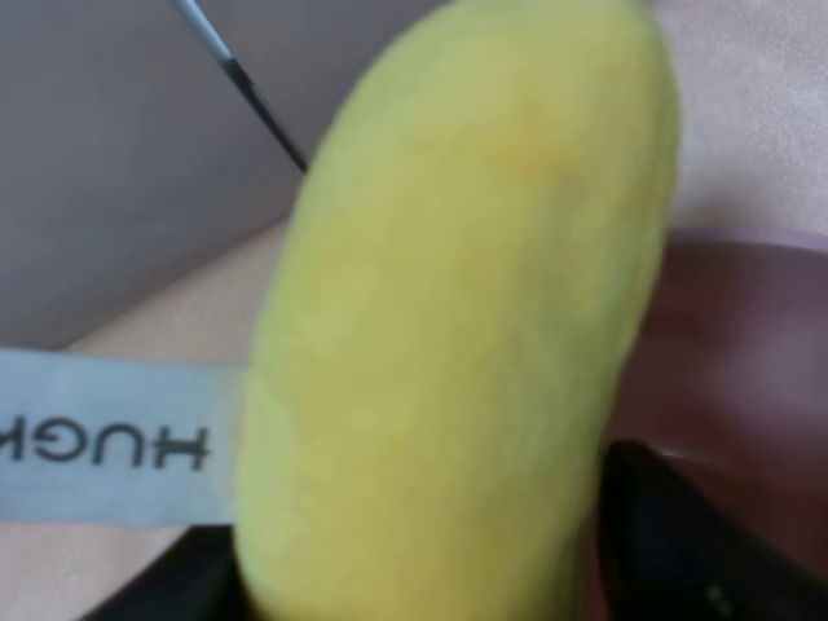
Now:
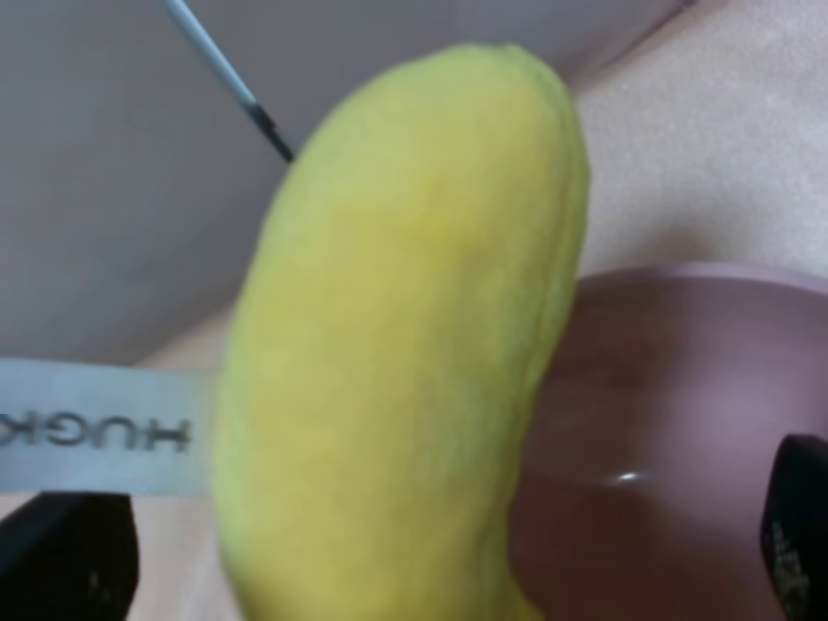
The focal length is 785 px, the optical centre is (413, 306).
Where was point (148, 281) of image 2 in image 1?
[122, 244]
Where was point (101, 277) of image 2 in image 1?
[73, 239]
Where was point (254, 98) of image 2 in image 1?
[229, 53]
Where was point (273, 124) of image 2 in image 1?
[251, 82]
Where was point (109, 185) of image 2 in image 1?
[79, 143]
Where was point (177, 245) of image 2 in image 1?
[152, 207]
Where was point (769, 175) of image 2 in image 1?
[759, 140]
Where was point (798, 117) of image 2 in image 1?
[791, 81]
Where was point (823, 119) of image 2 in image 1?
[816, 84]
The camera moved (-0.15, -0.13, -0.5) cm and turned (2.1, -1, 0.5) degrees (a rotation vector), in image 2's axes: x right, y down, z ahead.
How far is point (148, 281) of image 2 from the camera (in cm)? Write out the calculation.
Match in image 1: (122, 244)
Lens distortion: small
Without the rotation = (122, 244) rotated by (-2.1, 1, -0.5) degrees = (138, 276)
Disparity in x = 138 - 148 = -10 px
Pixels from centre = 138 - 413 = -275 px
Depth = (focal length × move right - pixels from centre × move ahead) / disparity = (785 × (-0.15) - (-275) × (-0.5)) / (-10) = (-117.75 - 137.5) / (-10) = -255.25 / (-10) = 25.5 cm
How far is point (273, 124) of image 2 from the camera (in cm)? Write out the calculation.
Match in image 1: (251, 82)
Lens distortion: small
Without the rotation = (251, 82) rotated by (-2.1, 1, -0.5) degrees = (265, 115)
Disparity in y = 115 - 124 = -9 px, too small to triangulate
Estimated depth ≈ 22.6 cm
